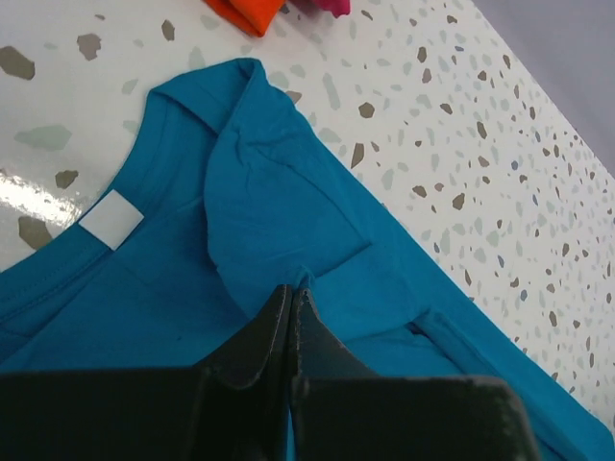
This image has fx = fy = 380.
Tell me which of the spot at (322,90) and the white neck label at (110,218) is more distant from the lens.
The spot at (322,90)
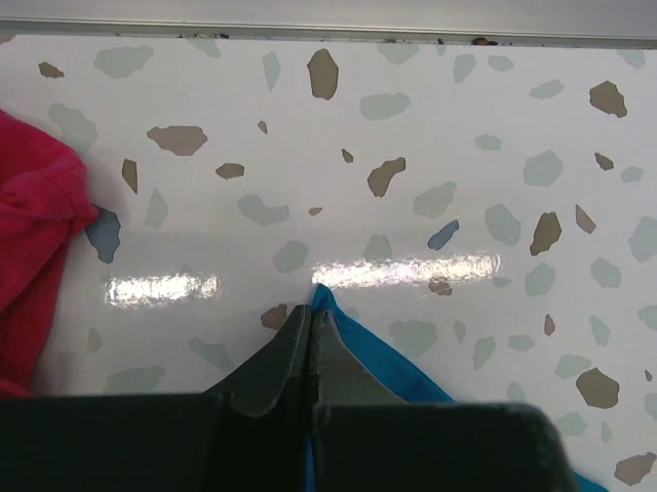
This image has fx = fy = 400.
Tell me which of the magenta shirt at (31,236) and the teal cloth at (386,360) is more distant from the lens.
The teal cloth
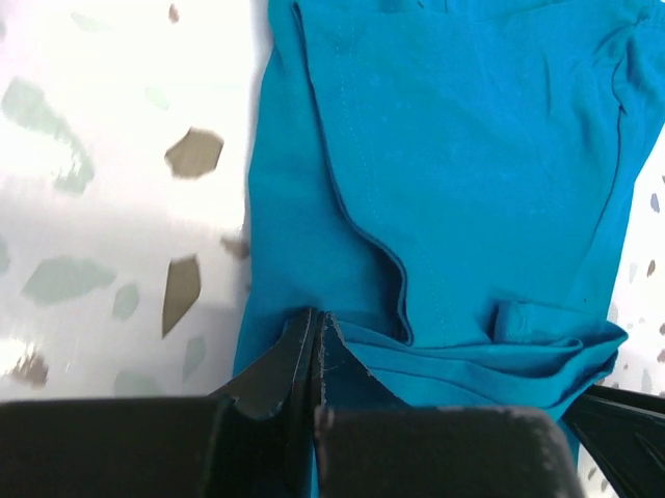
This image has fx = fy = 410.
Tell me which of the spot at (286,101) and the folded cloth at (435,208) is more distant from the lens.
The folded cloth at (435,208)
